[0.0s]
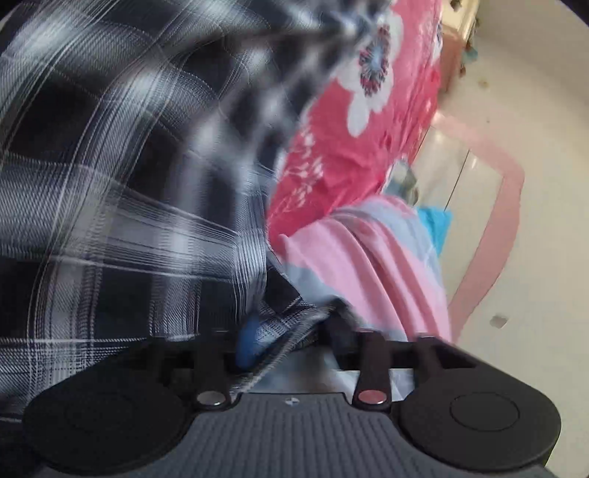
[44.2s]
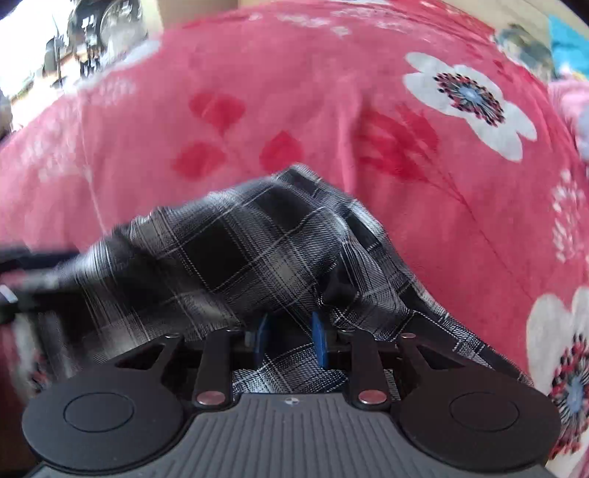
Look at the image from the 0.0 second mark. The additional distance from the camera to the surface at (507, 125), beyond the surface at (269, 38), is 77.8 cm.
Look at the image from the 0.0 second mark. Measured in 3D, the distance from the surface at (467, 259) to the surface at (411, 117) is 55.5 cm.
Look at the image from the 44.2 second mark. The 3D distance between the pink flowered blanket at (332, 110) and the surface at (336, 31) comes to 24.4 cm.
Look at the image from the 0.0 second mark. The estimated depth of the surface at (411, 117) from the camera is 65.5 cm.
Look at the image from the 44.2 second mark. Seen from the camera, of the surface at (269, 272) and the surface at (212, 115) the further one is the surface at (212, 115).
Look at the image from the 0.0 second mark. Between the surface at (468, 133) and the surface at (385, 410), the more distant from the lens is the surface at (468, 133).
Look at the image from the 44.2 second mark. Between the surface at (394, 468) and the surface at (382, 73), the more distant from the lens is the surface at (382, 73).
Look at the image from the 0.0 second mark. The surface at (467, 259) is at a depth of 86.8 cm.
